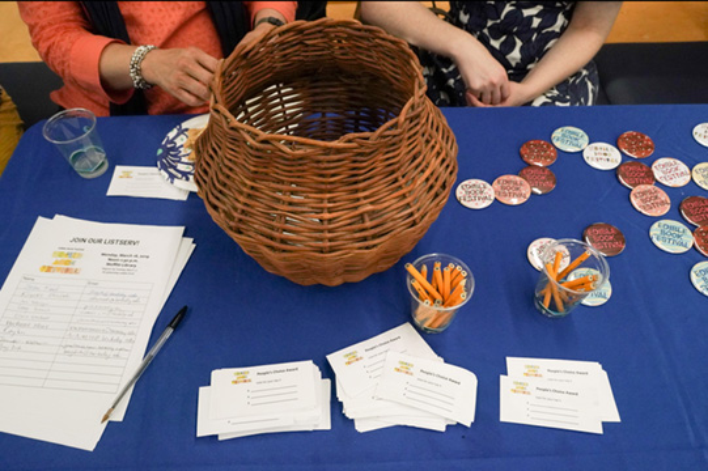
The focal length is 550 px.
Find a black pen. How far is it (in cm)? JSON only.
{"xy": [147, 360], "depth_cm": 56.1}
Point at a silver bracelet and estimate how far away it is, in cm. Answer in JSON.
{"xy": [138, 67], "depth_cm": 74.1}
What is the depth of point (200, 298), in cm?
60.8
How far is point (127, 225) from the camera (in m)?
0.67
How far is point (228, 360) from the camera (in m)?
0.57
